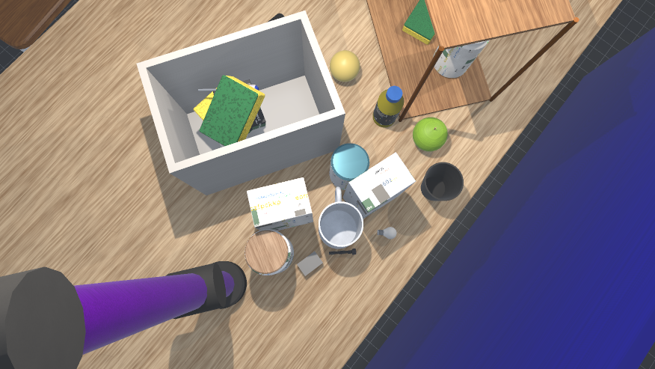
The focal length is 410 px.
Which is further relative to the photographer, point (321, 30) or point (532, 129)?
point (532, 129)

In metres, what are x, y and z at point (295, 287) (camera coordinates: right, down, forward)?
(-0.065, 0.211, 0.835)

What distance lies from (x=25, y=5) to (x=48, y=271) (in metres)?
1.306

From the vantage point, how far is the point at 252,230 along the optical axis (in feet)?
2.804

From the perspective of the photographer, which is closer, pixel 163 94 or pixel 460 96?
pixel 163 94

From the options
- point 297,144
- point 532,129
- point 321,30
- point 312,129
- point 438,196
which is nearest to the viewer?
point 312,129

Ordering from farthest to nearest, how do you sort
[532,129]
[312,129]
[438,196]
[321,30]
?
1. [532,129]
2. [321,30]
3. [438,196]
4. [312,129]

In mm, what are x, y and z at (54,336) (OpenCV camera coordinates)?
(-158, 88, 236)

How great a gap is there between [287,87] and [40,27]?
2.689ft

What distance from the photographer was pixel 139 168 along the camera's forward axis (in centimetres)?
87.4

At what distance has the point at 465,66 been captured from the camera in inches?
34.23

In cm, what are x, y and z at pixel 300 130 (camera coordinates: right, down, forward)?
(-4.5, -8.9, 67.8)

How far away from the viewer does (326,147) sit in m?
0.835

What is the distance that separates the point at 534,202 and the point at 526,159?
0.447 meters

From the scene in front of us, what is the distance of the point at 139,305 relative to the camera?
37.5 cm

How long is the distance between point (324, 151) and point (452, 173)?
26.8cm

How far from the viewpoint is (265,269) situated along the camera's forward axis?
712 mm

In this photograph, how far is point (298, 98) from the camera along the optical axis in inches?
35.78

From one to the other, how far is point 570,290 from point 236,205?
2.116 feet

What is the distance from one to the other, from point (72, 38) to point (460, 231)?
1351 millimetres

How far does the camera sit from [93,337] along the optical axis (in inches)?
11.89

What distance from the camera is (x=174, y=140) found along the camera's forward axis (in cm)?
70.4

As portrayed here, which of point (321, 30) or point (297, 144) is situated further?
point (321, 30)
